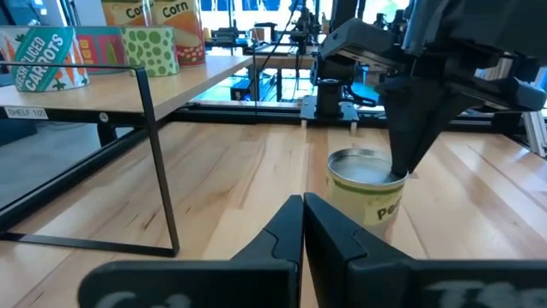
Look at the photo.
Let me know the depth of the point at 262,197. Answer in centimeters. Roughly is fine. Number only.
37
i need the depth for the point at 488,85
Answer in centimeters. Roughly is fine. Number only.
22
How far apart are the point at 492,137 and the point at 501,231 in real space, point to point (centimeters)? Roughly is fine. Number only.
35
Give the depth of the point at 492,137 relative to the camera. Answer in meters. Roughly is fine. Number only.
0.58
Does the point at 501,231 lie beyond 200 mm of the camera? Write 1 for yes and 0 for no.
1
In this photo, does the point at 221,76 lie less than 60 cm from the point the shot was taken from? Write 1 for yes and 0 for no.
1
